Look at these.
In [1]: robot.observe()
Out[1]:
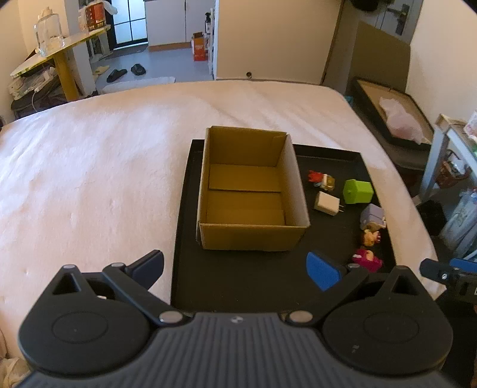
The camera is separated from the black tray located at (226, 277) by 32 centimeters.
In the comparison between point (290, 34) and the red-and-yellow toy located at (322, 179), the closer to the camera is the red-and-yellow toy located at (322, 179).
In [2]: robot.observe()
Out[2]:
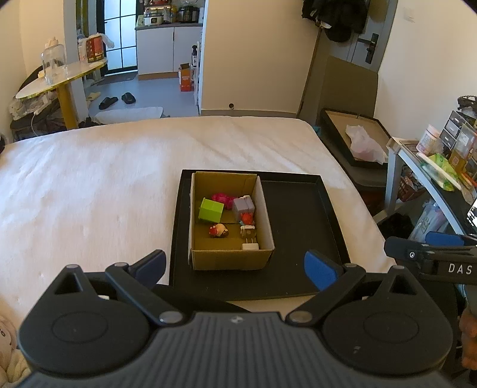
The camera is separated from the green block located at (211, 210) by 45 centimeters.
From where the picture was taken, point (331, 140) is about 85 centimeters away.
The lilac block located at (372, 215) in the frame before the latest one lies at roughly 36 centimeters from the camera.
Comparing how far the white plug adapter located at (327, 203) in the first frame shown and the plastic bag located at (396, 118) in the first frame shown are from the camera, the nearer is the white plug adapter.
